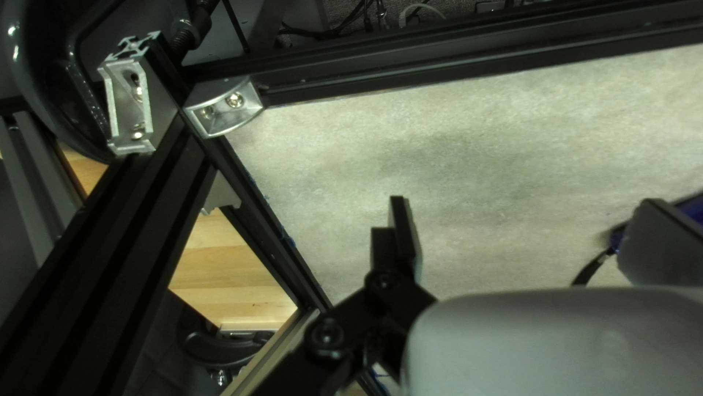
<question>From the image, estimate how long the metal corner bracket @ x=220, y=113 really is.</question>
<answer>about 1.4 in</answer>
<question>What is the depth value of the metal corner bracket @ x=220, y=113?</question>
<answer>about 7.7 in</answer>
